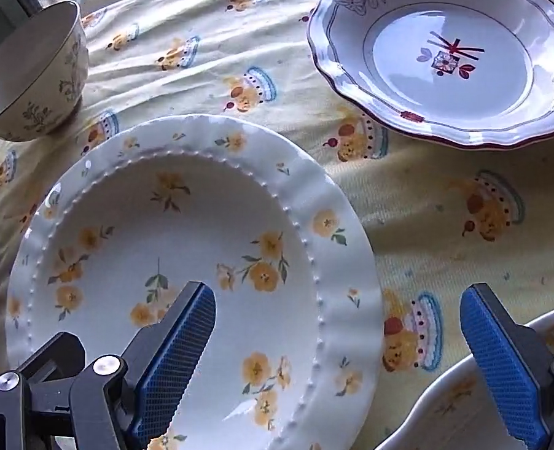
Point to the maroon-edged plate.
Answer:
[451,56]

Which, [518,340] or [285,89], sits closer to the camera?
[518,340]

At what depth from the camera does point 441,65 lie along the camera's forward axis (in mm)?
206

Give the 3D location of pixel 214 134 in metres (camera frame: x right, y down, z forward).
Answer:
(-0.033, -0.045, 0.187)

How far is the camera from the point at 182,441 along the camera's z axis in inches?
6.09

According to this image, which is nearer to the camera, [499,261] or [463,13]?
[499,261]

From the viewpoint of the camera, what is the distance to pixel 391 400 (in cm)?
15.4

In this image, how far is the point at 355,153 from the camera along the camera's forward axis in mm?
204

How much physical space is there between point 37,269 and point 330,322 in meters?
0.166

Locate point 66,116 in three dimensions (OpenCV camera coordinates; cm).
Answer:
(-17.1, -7.9, 25.8)

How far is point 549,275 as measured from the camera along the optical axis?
152 millimetres

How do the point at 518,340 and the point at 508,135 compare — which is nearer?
the point at 518,340

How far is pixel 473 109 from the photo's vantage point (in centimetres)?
19.0

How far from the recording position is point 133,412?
0.071m

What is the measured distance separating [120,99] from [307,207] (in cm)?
19.3

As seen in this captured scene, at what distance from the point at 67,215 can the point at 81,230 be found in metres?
0.012

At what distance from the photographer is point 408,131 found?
0.163m

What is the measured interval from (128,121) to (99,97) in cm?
5.5

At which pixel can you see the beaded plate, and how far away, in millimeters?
(193, 241), 197 millimeters
